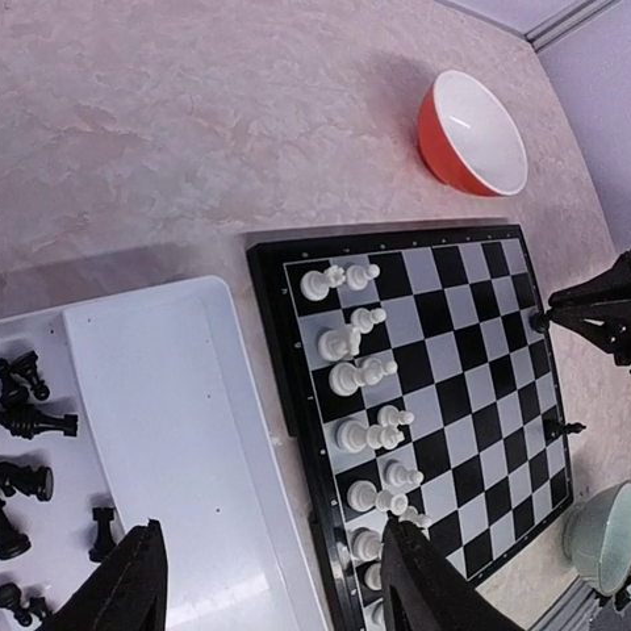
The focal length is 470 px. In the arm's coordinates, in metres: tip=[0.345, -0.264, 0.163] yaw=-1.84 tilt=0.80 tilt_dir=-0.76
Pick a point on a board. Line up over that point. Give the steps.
Board: at (456, 292)
Spot straight below the gripper: (145, 476)
Error right in the image ≈ 0.222 m
Error up in the image ≈ 0.118 m
Image right, in the arm's axes = (cos(yaw), sin(yaw)) = (cos(-1.84), sin(-1.84)) = (-0.266, -0.964)
Image up, in the arm's axes = (-sin(yaw), cos(yaw)) = (0.964, -0.266)
Move = error right × image right + error up × image up = 0.222 × (-0.266, -0.964) + 0.118 × (0.964, -0.266) = (0.055, -0.245) m
Goal = tip + move = (0.345, -0.264) + (0.055, -0.245) = (0.400, -0.509) m
Distance to move = √(0.055² + (-0.245)²) = 0.251 m
Lined up before moving (within 0.02 m)? 0.251 ≥ 0.02, so no
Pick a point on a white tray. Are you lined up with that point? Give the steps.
White tray: at (150, 362)
Spot straight below the gripper: (145, 476)
Error right in the image ≈ 0.002 m
Error up in the image ≈ 0.061 m
Image right, in the arm's axes = (cos(yaw), sin(yaw)) = (cos(-1.84), sin(-1.84)) = (-0.266, -0.964)
Image up, in the arm's axes = (-sin(yaw), cos(yaw)) = (0.964, -0.266)
Move = error right × image right + error up × image up = 0.002 × (-0.266, -0.964) + 0.061 × (0.964, -0.266) = (0.058, -0.018) m
Goal = tip + move = (0.345, -0.264) + (0.058, -0.018) = (0.403, -0.282) m
Distance to move = √(0.058² + (-0.018)²) = 0.061 m
Lined up (within 0.02 m)? 0.061 ≥ 0.02, so no
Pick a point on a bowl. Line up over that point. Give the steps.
Bowl: at (471, 145)
Spot straight below the gripper: (145, 476)
Error right in the image ≈ 0.271 m
Error up in the image ≈ 0.263 m
Image right, in the arm's axes = (cos(yaw), sin(yaw)) = (cos(-1.84), sin(-1.84)) = (-0.266, -0.964)
Image up, in the arm's axes = (-sin(yaw), cos(yaw)) = (0.964, -0.266)
Move = error right × image right + error up × image up = 0.271 × (-0.266, -0.964) + 0.263 × (0.964, -0.266) = (0.181, -0.331) m
Goal = tip + move = (0.345, -0.264) + (0.181, -0.331) = (0.526, -0.595) m
Distance to move = √(0.181² + (-0.331)²) = 0.377 m
Lined up before moving (within 0.02 m)? 0.377 ≥ 0.02, so no
